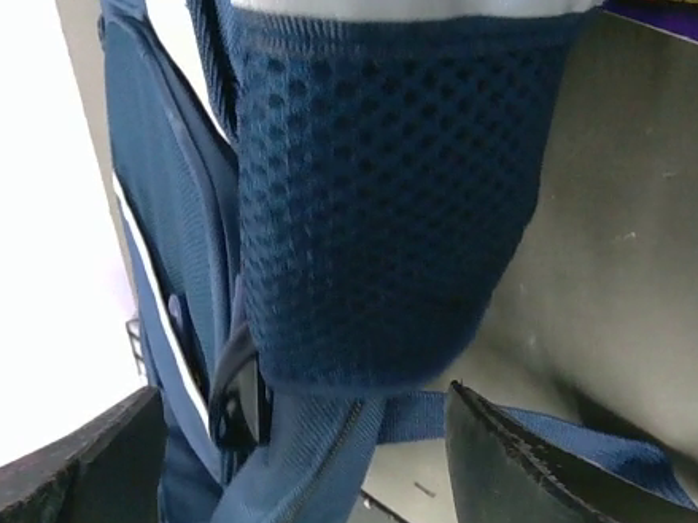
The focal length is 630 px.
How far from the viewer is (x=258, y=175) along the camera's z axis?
108 millimetres

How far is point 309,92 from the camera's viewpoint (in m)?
0.097

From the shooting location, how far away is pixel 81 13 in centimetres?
58.6

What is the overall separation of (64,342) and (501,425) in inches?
28.27

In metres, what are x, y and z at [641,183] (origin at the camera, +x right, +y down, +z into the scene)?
(0.080, -0.021, 0.175)

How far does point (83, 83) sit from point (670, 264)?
635 mm

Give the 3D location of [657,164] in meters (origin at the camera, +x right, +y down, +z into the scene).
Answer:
(0.081, -0.025, 0.170)

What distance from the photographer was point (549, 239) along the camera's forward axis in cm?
20.5

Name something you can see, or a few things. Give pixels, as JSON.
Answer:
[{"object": "mesh side pocket", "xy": [387, 213]}]

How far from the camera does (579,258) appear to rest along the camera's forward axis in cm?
19.7

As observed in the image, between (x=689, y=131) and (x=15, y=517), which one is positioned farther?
(x=689, y=131)

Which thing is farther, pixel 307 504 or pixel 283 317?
pixel 307 504

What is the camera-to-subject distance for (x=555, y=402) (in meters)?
0.219

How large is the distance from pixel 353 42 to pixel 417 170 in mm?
23

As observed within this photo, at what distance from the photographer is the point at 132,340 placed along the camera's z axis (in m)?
0.771

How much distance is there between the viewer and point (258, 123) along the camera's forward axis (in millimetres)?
103

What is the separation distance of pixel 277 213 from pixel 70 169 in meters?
0.668

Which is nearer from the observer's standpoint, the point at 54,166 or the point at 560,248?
the point at 560,248
